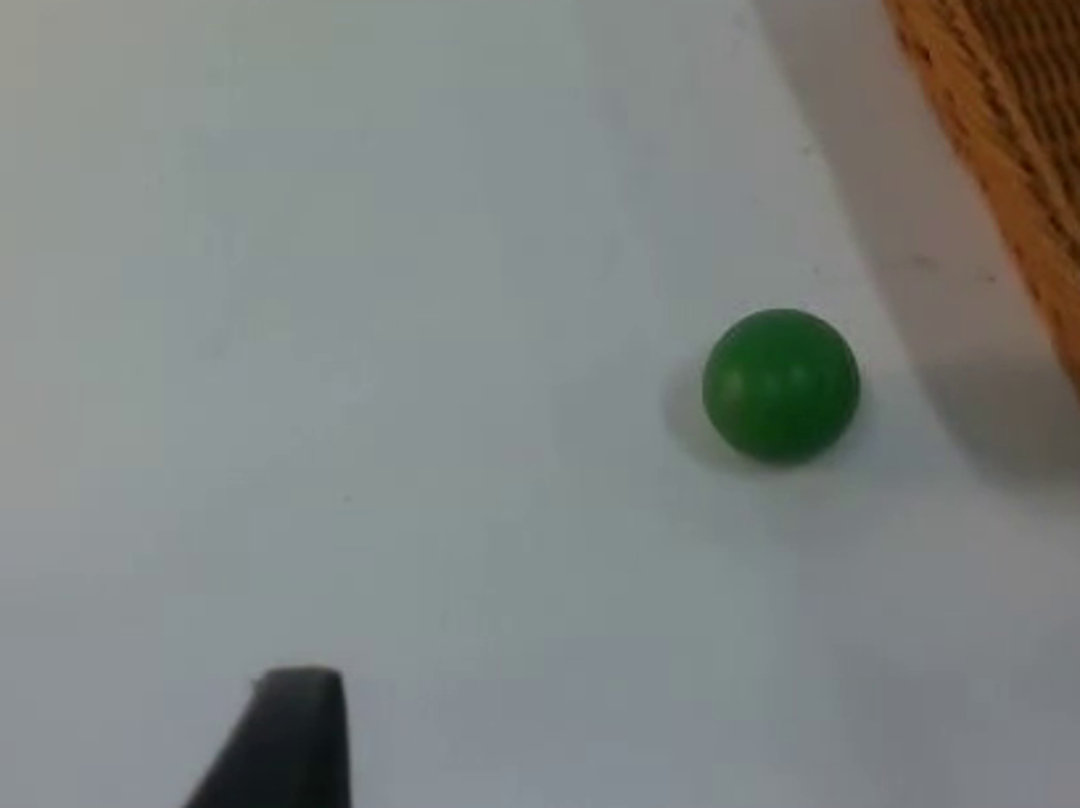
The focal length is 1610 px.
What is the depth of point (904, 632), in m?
0.436
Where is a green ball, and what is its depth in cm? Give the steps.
Pixel: (782, 384)
Endpoints: (726, 440), (836, 330)
Apparent span = √((836 − 726)² + (440 − 330)²) = 156 px
Actual span ≈ 4.4 cm
Distance from the camera = focal length × actual span ÷ apparent span = 1610 × 4.4 ÷ 156 = 45.4 cm
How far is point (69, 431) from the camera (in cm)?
49.2
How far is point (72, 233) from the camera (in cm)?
54.7
